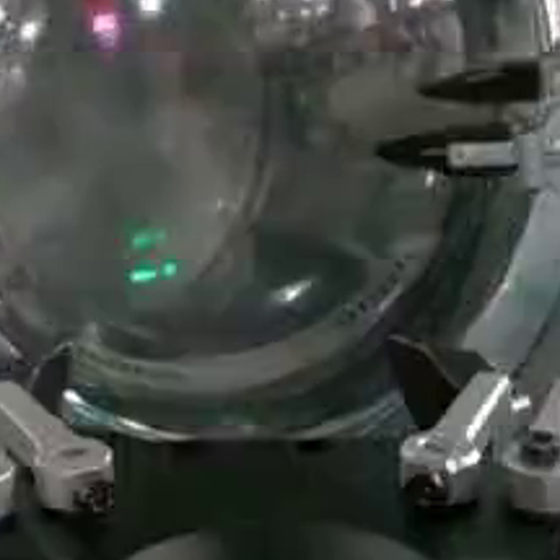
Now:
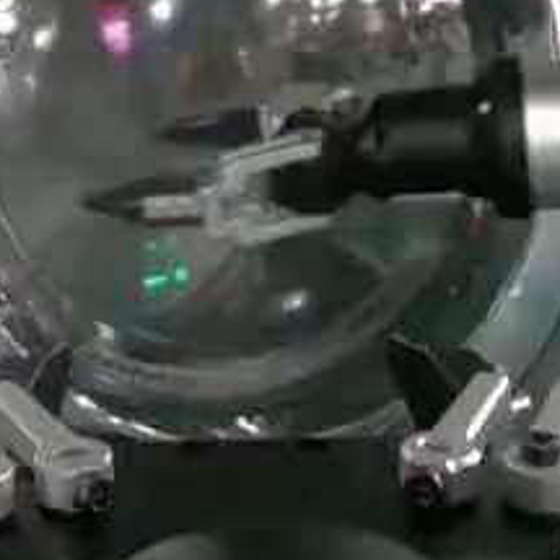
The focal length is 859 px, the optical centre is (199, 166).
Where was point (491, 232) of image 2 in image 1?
[482, 225]
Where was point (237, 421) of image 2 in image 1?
[228, 418]
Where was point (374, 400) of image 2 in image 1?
[365, 396]
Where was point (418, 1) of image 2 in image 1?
out of view
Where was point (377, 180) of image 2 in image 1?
moved
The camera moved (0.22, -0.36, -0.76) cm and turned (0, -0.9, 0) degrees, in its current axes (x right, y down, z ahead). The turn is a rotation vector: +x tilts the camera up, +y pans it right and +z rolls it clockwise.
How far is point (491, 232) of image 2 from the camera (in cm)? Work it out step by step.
Same point in image 1: (482, 225)
Lens distortion: small
With the camera's turn undone = (482, 225) rotated by (0, 0.9, 0) degrees = (497, 225)
Parallax in y = 225 - 232 = -7 px, too small to triangulate
Depth by eye ≈ 60.2 cm
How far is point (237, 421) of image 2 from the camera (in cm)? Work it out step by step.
Same point in image 1: (228, 418)
Lens distortion: small
With the camera's turn undone = (228, 418) rotated by (0, 0.9, 0) degrees = (242, 418)
Parallax in x = 242 - 237 = 5 px, too small to triangulate
Depth by eye ≈ 53.1 cm
